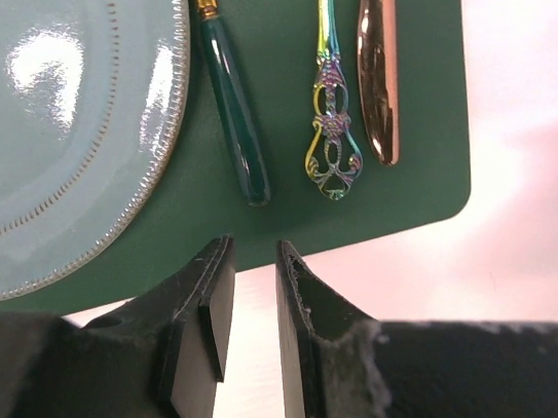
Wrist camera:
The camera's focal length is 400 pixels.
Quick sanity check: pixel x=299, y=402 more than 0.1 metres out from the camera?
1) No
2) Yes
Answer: 1
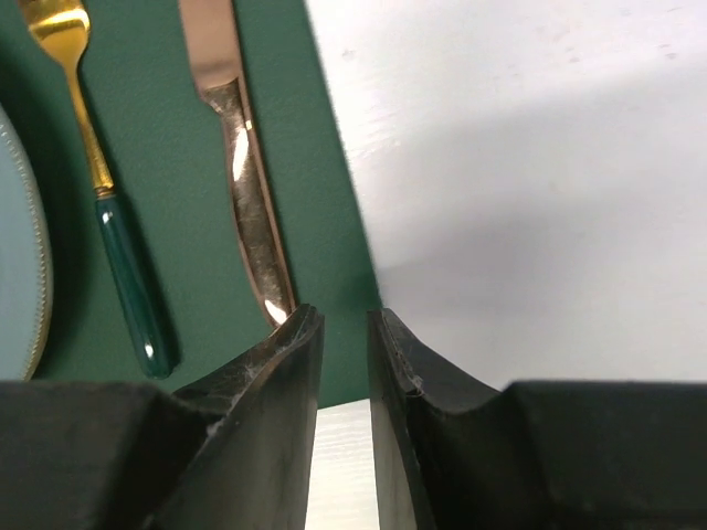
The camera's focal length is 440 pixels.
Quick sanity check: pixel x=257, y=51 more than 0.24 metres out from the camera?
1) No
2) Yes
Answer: 1
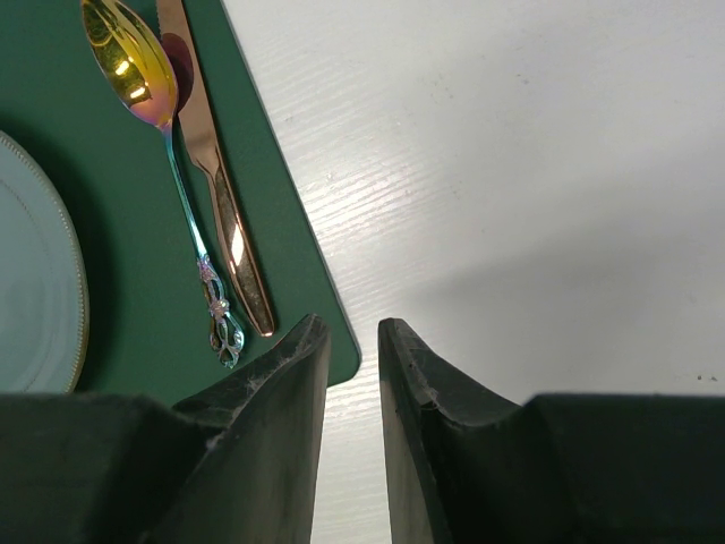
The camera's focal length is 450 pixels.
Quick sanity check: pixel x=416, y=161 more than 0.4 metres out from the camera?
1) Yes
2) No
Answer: 2
